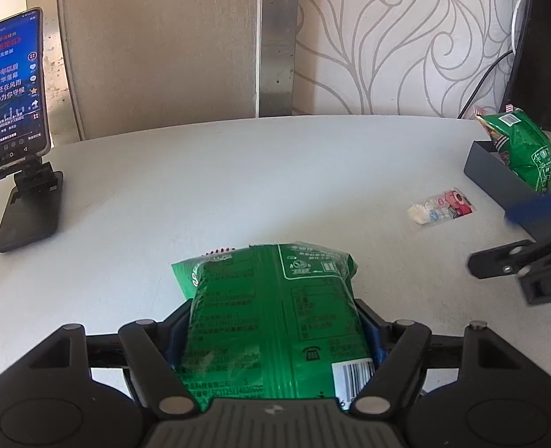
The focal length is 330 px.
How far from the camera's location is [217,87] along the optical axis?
46.0cm

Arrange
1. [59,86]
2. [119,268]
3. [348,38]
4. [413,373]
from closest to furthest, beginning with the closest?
1. [413,373]
2. [119,268]
3. [59,86]
4. [348,38]

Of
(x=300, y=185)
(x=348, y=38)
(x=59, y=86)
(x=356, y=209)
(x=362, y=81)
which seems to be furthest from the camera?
(x=362, y=81)

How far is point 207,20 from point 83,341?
445 millimetres

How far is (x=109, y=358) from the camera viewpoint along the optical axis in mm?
82

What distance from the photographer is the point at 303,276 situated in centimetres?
11.7

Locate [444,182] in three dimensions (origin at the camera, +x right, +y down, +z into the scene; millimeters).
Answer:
(183, -46, 324)

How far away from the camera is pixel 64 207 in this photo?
0.27m

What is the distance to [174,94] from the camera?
452 millimetres

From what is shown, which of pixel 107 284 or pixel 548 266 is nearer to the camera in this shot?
pixel 548 266

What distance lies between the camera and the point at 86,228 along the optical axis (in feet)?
0.81

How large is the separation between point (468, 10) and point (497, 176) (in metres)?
0.44

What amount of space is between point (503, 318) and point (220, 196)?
0.819 ft

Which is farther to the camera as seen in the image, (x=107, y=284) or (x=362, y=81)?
(x=362, y=81)

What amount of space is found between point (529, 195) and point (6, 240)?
483 mm

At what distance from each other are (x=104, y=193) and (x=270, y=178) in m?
0.16

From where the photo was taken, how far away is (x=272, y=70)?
0.45 metres

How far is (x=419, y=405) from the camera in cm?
5.6

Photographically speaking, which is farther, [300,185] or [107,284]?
[300,185]

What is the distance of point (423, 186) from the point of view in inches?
12.38

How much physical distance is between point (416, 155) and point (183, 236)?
28.4 cm

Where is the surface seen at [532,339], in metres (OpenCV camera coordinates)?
(0.182, 0.081, 0.172)

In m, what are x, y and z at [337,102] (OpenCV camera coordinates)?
(0.113, -0.222, 0.567)
